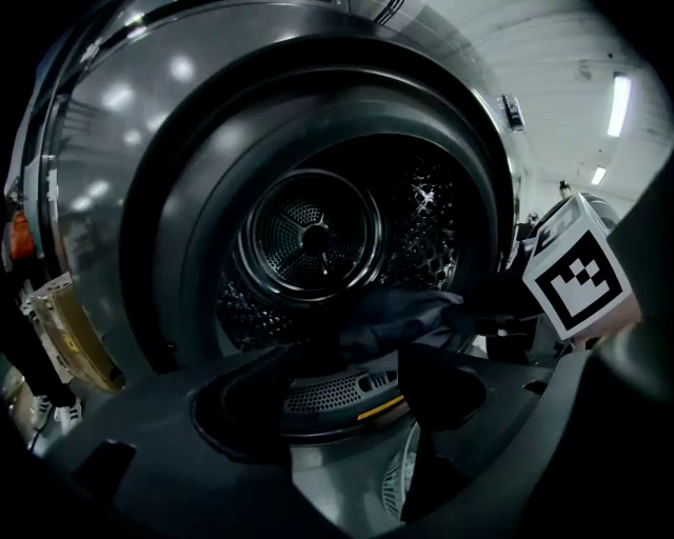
I need to know which of the surface at (x=345, y=386) and the surface at (x=209, y=299) is farther from the camera. -> The surface at (x=345, y=386).
I need to know which of the surface at (x=203, y=230) and the surface at (x=254, y=245) is farther from the camera. -> The surface at (x=254, y=245).
I need to know which of the surface at (x=381, y=407) and the surface at (x=459, y=152) is farther from the camera. -> The surface at (x=381, y=407).
How far away does the surface at (x=336, y=237) sit from the point where this was shot? [m] -> About 0.586 m.
Distance from the surface at (x=254, y=245) to the surface at (x=336, y=237)? [m] -> About 0.290 m.
How far would I have to move to get from the surface at (x=203, y=230) to the surface at (x=345, y=386) in a straight line? [m] -> About 0.273 m.
